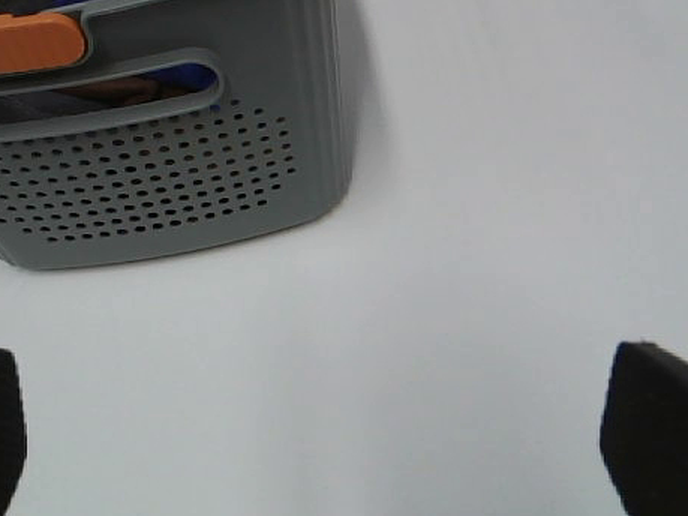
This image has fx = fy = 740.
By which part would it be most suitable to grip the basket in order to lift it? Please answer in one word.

Handle

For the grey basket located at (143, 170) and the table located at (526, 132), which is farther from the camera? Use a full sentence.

Between the grey basket located at (143, 170) and the table located at (526, 132), the greater distance from the camera belongs to the table.

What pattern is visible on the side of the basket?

The side of the basket has rows of small perforated holes.

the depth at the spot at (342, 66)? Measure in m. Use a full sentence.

From where the picture was taken, the spot at (342, 66) is about 0.548 m away.

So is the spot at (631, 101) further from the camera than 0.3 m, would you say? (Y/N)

Y

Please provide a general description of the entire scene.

A grey plastic basket with an orange part near its top stands on a plain white surface, with some dark and blue items partly visible inside it. Two black gripper fingers appear at the lower left and lower right edges of the view. The remainder of the surface is empty.

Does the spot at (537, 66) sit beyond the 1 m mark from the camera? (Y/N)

N

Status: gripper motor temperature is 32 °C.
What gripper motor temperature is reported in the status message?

The reported gripper motor temperature is 32 °C.

